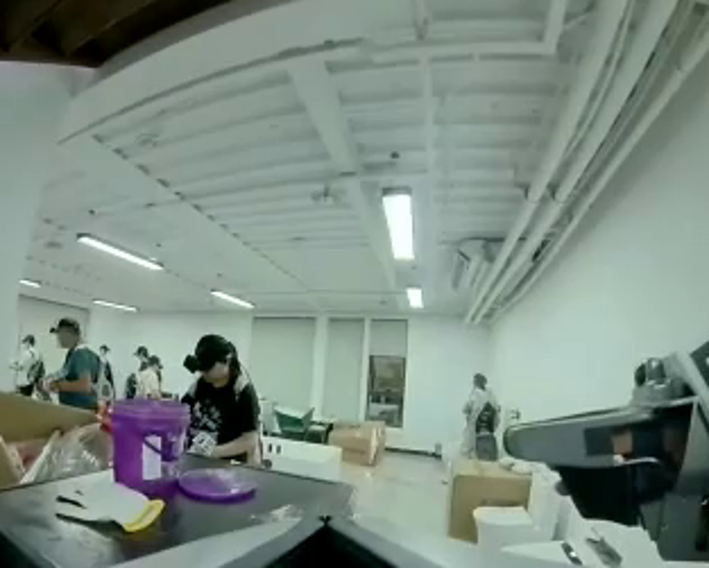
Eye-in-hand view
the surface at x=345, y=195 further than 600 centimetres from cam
No.

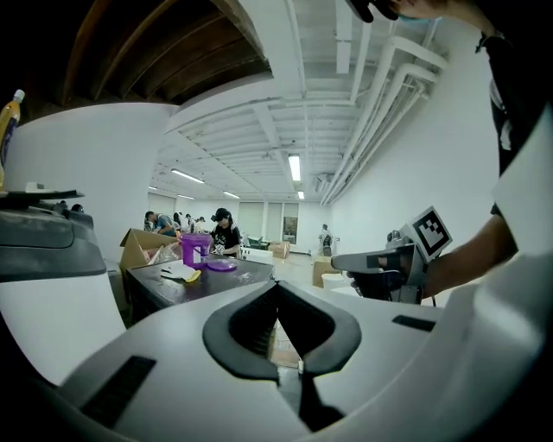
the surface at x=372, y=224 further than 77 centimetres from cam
Yes.

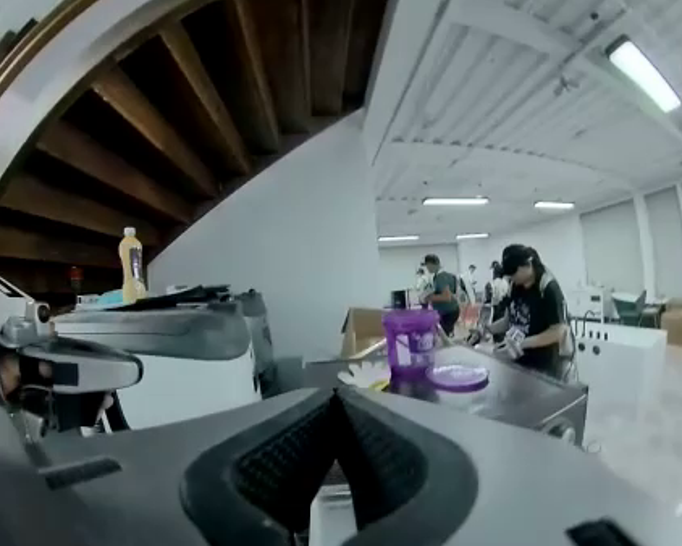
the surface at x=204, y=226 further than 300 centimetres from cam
No.

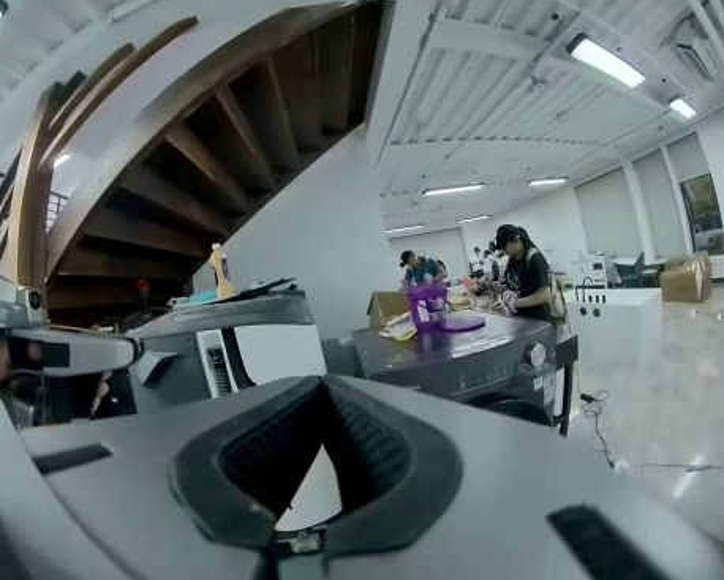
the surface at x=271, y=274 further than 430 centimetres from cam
No.

